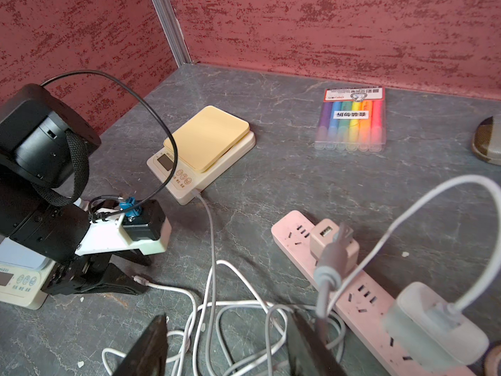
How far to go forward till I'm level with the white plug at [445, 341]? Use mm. 36 millimeters.
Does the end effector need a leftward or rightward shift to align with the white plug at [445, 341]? Right.
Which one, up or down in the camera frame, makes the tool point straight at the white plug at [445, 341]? Down.
